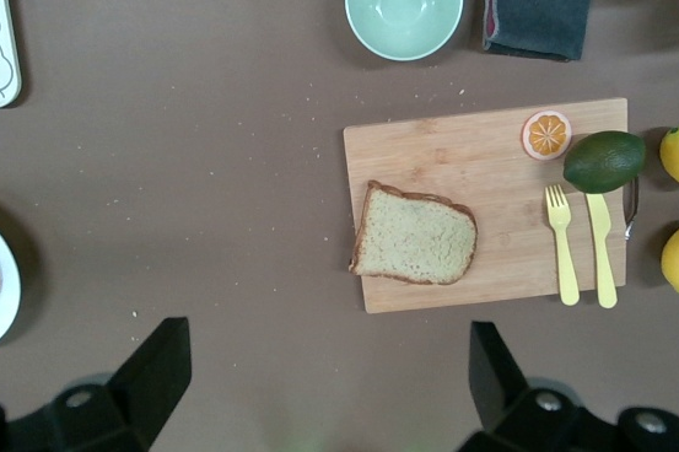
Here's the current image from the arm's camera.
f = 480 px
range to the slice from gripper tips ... 0.404 metres
